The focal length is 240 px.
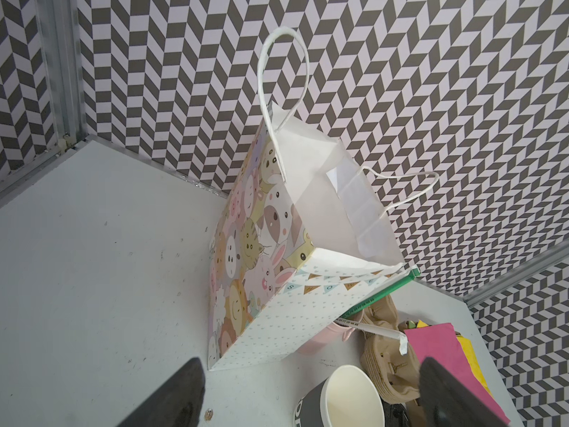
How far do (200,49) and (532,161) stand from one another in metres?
0.704

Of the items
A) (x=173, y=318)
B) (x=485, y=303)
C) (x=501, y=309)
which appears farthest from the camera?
(x=485, y=303)

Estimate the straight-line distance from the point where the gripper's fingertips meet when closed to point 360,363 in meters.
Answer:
0.433

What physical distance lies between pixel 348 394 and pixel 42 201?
514 mm

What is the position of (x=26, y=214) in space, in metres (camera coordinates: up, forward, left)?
(-0.004, 0.367, 0.355)

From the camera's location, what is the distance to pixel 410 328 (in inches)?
18.57

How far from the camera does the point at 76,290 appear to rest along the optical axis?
0.328 meters

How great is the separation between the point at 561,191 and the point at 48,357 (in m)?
0.996

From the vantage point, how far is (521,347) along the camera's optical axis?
647 mm

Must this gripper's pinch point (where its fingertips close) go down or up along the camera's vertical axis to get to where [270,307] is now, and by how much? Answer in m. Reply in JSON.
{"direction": "down", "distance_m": 0.025}

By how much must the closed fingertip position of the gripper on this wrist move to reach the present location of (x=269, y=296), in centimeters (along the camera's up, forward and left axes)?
(-1.1, 11.8, 2.0)

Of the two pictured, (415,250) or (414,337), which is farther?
(415,250)

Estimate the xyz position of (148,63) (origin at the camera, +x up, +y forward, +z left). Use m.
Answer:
(0.237, 0.451, 0.228)

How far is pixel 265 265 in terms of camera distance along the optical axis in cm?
21.7

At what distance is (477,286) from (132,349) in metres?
0.990

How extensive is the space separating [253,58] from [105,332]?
439mm

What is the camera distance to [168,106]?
0.490 m

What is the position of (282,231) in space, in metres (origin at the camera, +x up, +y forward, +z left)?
(-0.015, 0.197, 0.000)

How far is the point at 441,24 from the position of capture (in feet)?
1.234

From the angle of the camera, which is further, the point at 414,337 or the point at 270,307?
the point at 414,337

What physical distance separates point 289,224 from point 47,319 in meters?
0.321

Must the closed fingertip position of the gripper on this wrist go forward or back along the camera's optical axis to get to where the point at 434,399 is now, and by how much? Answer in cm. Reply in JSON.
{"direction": "back", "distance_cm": 2.0}

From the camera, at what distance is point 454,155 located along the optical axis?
49.6 cm

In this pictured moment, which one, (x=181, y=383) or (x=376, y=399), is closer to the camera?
(x=181, y=383)

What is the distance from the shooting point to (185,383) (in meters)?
0.075

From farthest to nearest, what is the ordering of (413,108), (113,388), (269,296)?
(413,108)
(113,388)
(269,296)

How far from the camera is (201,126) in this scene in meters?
0.506
